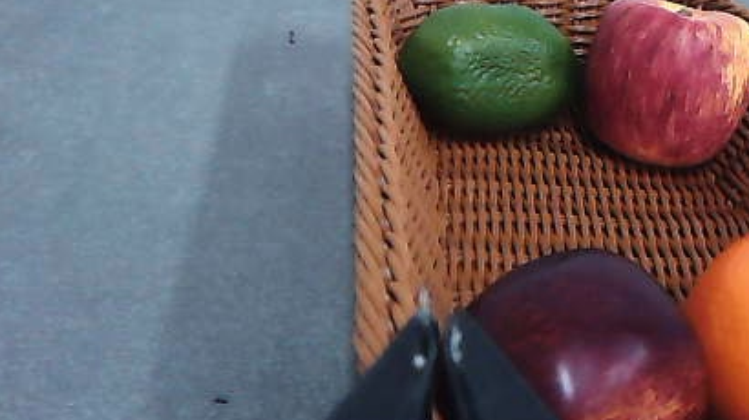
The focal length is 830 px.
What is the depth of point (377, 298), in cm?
20.9
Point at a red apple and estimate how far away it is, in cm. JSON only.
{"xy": [671, 77], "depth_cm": 33.6}
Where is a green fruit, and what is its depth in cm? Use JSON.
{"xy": [488, 66], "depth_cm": 34.8}
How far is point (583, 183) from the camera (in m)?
0.359
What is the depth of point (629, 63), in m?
0.343
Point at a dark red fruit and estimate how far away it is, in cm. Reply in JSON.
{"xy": [607, 360], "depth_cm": 19.7}
